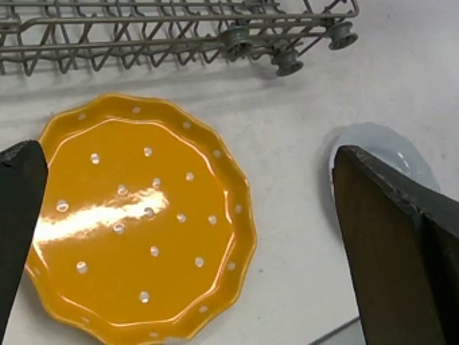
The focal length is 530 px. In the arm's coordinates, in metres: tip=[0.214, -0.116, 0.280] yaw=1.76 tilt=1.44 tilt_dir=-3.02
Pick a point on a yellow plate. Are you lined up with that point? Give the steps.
Yellow plate: pixel (144, 240)
Spot straight below the gripper: (15, 303)
Error right in the picture: about 0.086 m
Error up in the picture: about 0.053 m
Picture right, in the arm's axes = (cos(yaw), sin(yaw)) = (cos(1.76), sin(1.76)) = (-0.188, 0.982)
Picture up, in the arm's axes = (-sin(yaw), cos(yaw)) = (-0.982, -0.188)
Move = error right * picture right + error up * picture up = 0.086 * (-0.188, 0.982) + 0.053 * (-0.982, -0.188) = (-0.068, 0.074) m
Goal = tip + move = (0.214, -0.116) + (-0.068, 0.074) = (0.146, -0.042) m
Length of the move = sqrt((-0.068)^2 + 0.074^2) = 0.100 m
Lined up (within 0.02 m)? 0.100 >= 0.02, so no
